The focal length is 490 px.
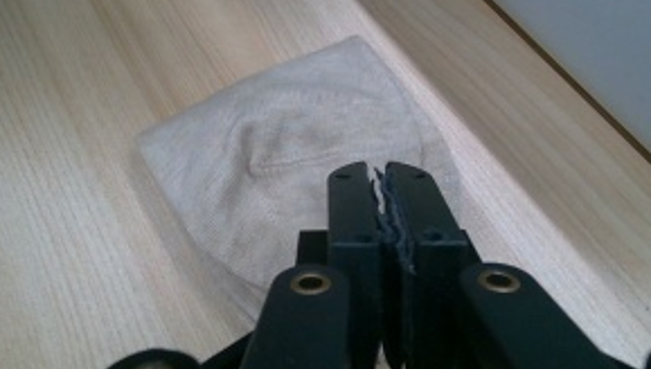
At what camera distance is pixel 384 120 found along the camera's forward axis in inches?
6.53

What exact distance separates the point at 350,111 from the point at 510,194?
0.201 feet

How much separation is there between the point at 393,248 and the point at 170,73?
139 mm

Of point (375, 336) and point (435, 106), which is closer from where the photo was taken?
point (375, 336)

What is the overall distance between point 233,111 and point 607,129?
13.4 centimetres

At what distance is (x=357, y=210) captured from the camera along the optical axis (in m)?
0.079

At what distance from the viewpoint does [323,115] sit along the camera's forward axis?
165 mm

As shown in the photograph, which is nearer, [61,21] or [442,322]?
[442,322]

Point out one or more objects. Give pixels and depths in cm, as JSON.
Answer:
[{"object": "cloth", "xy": [275, 169], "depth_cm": 16.0}]

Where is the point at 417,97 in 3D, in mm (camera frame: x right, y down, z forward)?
(34, -32, 180)

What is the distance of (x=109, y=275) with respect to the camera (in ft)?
0.503

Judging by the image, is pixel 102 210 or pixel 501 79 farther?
pixel 501 79

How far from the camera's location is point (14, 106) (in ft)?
0.581

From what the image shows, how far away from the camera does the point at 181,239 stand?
15.8 cm

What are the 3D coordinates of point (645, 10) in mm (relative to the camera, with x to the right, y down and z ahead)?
(92, -50, 136)

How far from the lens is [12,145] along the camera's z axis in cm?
17.1

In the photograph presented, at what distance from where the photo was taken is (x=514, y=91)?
0.596 feet
